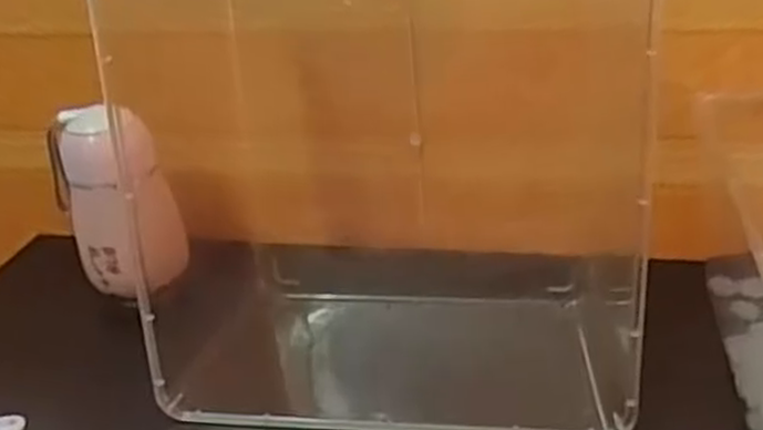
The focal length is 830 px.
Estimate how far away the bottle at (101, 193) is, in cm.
61.6
